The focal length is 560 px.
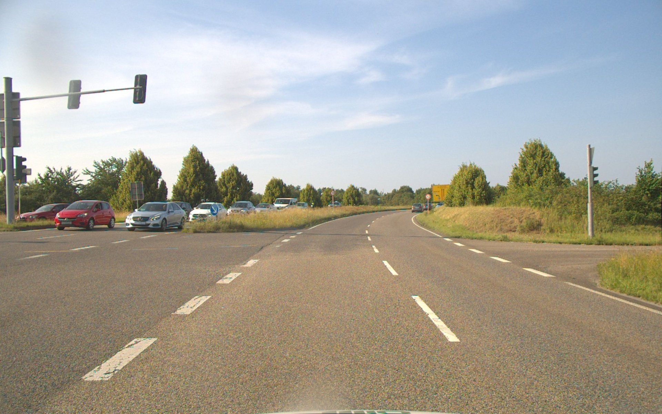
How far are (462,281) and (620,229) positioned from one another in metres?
20.0

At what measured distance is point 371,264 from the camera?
1445 centimetres

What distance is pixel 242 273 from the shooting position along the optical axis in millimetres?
12269

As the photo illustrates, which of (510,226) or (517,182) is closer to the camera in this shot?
(510,226)

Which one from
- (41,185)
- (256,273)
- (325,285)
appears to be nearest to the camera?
(325,285)

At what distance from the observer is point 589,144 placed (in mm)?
24691

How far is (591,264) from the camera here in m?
15.0

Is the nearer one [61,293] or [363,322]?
[363,322]

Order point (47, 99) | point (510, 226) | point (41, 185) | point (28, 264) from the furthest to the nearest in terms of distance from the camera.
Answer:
point (41, 185) → point (510, 226) → point (47, 99) → point (28, 264)

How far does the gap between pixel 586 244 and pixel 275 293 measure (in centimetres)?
1792

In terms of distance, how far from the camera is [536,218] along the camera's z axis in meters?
30.2

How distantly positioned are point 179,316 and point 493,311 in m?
4.52

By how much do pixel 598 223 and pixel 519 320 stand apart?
2355cm

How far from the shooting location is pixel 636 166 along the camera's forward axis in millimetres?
29781

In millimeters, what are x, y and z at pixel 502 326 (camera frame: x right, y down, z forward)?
(2130, 1500, 7120)

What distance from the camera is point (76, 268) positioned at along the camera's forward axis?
498 inches

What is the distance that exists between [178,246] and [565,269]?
40.4 feet

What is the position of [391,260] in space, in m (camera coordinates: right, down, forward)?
(1.51, 1.49, 15.29)

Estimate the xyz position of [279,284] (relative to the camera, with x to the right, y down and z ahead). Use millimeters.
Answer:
(-1061, 1440, 10384)

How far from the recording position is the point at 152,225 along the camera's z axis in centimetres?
2770

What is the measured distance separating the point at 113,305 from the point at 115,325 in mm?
1390

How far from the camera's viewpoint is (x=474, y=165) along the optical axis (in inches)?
2433

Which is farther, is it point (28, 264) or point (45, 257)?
point (45, 257)
